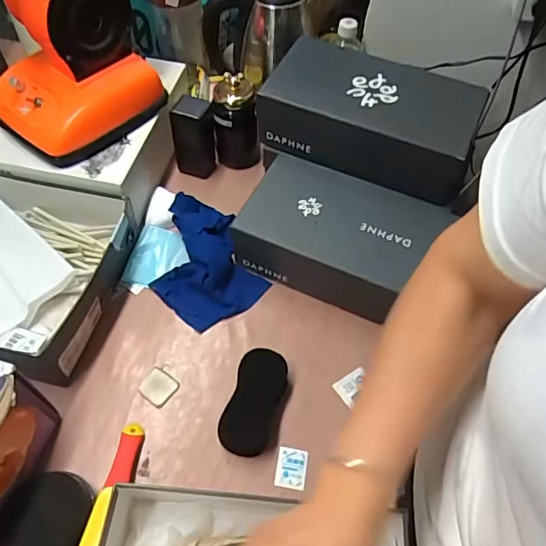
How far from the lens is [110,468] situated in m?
0.565

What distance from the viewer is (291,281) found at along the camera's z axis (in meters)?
0.694

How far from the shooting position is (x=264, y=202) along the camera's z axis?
2.184 ft

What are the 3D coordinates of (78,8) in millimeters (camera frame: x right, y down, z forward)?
(-254, -346, 626)

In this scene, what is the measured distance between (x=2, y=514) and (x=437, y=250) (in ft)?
1.731

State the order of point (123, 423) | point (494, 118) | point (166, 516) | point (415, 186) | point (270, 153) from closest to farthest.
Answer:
point (166, 516) → point (123, 423) → point (415, 186) → point (270, 153) → point (494, 118)

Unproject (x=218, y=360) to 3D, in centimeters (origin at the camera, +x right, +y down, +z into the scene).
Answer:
(-7.4, 11.9, 65.1)

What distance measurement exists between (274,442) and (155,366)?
0.611 ft

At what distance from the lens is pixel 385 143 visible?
0.636 m

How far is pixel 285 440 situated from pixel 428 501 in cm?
22.9

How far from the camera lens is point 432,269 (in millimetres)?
368

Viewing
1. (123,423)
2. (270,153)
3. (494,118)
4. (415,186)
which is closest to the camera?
(123,423)

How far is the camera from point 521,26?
706 millimetres

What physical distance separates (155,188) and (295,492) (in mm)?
493

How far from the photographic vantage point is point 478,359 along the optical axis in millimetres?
351

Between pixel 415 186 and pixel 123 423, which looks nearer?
pixel 123 423

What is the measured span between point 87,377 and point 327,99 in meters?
0.489

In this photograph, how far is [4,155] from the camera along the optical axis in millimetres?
683

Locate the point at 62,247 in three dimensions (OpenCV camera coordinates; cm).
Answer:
(-30.5, -3.7, 69.2)

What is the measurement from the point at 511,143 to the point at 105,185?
1.726 feet

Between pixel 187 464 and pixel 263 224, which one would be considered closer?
pixel 187 464

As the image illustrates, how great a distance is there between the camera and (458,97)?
26.56 inches

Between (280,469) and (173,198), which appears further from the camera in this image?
(173,198)
